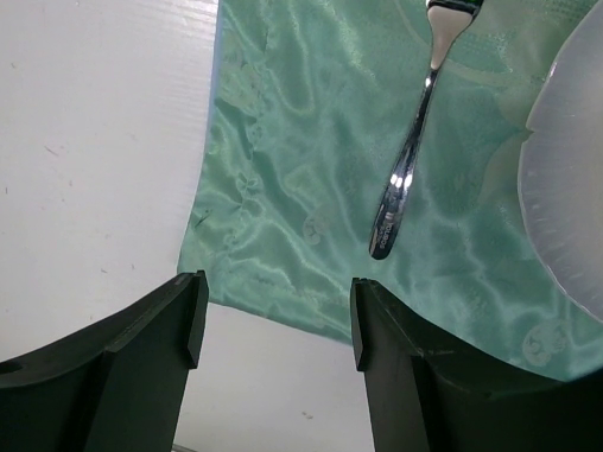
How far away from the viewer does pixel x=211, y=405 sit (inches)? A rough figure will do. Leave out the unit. 15
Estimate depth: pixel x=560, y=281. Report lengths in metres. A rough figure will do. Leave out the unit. 0.23
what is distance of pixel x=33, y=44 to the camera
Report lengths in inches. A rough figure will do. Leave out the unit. 11
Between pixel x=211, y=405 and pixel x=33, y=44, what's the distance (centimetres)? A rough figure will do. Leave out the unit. 29
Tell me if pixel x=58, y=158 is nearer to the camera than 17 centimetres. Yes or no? No
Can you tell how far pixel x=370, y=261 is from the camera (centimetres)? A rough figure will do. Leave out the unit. 29
